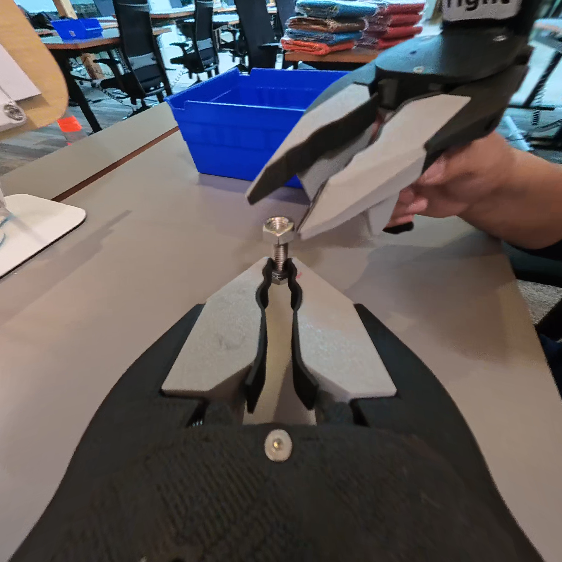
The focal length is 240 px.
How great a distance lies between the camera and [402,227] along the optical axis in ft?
0.73

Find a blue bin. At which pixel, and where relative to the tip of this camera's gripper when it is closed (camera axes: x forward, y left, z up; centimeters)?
(252, 121), offset (14.1, 3.5, 18.4)

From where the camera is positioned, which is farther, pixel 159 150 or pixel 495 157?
pixel 159 150

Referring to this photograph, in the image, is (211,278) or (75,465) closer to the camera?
(75,465)

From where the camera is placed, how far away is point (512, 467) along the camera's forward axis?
14.2 cm

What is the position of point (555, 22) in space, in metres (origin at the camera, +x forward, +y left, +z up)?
(2.090, -2.429, 2.292)

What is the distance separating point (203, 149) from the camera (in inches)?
13.83

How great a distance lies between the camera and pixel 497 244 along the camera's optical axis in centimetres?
26.6

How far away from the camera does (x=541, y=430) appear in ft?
0.51

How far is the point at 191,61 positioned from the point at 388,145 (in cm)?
413.5

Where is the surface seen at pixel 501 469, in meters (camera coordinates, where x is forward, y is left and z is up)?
(0.142, -0.133, -0.113)

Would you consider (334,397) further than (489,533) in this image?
Yes

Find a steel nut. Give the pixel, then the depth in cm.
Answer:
(279, 229), 12.4 cm

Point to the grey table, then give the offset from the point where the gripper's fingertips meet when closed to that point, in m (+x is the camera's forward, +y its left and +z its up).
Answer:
[152,243], offset (0.130, 0.154, 0.031)

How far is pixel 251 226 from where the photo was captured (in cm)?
29.9

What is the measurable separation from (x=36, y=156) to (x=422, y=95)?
11.679 ft

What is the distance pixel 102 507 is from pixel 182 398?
0.92 inches

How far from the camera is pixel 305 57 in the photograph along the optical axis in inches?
53.49

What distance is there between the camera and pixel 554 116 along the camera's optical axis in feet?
8.38

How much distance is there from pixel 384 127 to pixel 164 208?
0.30 meters

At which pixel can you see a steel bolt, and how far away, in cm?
(279,253), 13.2 cm
